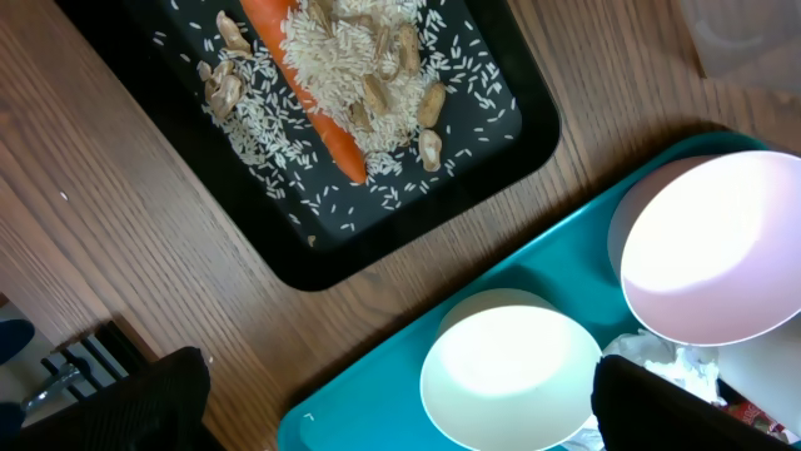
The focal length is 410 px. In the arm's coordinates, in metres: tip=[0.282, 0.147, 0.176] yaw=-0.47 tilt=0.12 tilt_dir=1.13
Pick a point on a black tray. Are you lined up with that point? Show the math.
Black tray: at (502, 163)
Where the gripper would land: (401, 186)
Error right in the picture ~ 0.063 m
Error up in the picture ~ 0.017 m
Picture right, in the arm's axes = (cos(yaw), sin(yaw)) = (cos(-0.47), sin(-0.47)) = (0.892, -0.453)
Picture up, in the arm's axes = (-sin(yaw), cos(yaw)) = (0.453, 0.892)
Move = error right * picture right + error up * picture up = 0.063 * (0.892, -0.453) + 0.017 * (0.453, 0.892) = (0.064, -0.013) m
Goal = tip + move = (0.282, 0.147) + (0.064, -0.013) = (0.346, 0.134) m
Length of the move = sqrt(0.064**2 + (-0.013)**2) = 0.065 m
Lined up (within 0.02 m)? 0.065 >= 0.02, so no
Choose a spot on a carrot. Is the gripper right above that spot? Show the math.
Carrot: at (339, 147)
Where the gripper would land: (401, 186)
Error right in the picture ~ -0.037 m
Error up in the picture ~ 0.027 m
Picture right, in the arm's axes = (cos(yaw), sin(yaw)) = (cos(-0.47), sin(-0.47)) = (0.892, -0.453)
Picture up, in the arm's axes = (-sin(yaw), cos(yaw)) = (0.453, 0.892)
Move = error right * picture right + error up * picture up = -0.037 * (0.892, -0.453) + 0.027 * (0.453, 0.892) = (-0.021, 0.041) m
Goal = tip + move = (0.282, 0.147) + (-0.021, 0.041) = (0.261, 0.188) m
Length of the move = sqrt((-0.021)**2 + 0.041**2) = 0.046 m
Lined up (within 0.02 m)? 0.046 >= 0.02, so no
